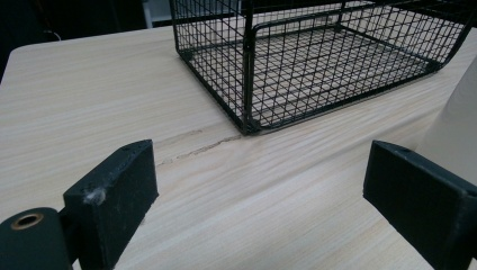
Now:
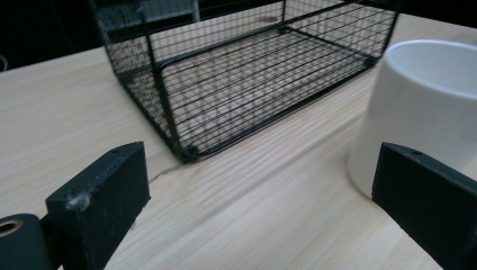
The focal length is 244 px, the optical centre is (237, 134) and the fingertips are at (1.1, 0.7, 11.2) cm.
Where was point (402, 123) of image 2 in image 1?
out of view
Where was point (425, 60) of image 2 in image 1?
out of view
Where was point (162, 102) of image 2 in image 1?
[245, 66]
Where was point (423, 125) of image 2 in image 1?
out of view
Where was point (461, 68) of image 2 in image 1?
out of view
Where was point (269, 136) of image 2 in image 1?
[328, 122]
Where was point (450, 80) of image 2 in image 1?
out of view
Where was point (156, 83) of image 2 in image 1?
[247, 45]
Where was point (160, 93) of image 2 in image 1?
[247, 55]
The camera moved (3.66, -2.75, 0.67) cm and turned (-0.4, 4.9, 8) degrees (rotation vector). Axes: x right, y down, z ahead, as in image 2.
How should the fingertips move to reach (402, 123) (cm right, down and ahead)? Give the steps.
Match in image 1: out of view, so can't triangulate
Estimated depth ≈ 13.6 cm
Right of the camera = (x − centre x) × depth ÷ focal length = (402 − 237) × 13.6 ÷ 244 = 9.2 cm
Down from the camera = (y − centre y) × depth ÷ focal length = (123 − 134) × 13.6 ÷ 244 = -0.6 cm
From the fingertips = (right, down, depth) − fingertips = (9.2, -0.6, 13.6) − (1.1, 0.7, 11.2) = (8.1, -1.3, 2.4) cm
Would the fingertips close on that exact spot? no
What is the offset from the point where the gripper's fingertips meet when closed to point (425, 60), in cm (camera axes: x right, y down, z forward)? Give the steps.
Match in image 1: out of view, so can't triangulate
Estimated depth ≈ 16.3 cm
Right of the camera ≈ 12.7 cm
Down from the camera ≈ -5.0 cm
From the fingertips = (right, down, depth) − fingertips = (12.7, -5.0, 16.3) − (1.1, 0.7, 11.2) = (11.6, -5.7, 5.1) cm
Would the fingertips close on that exact spot? no
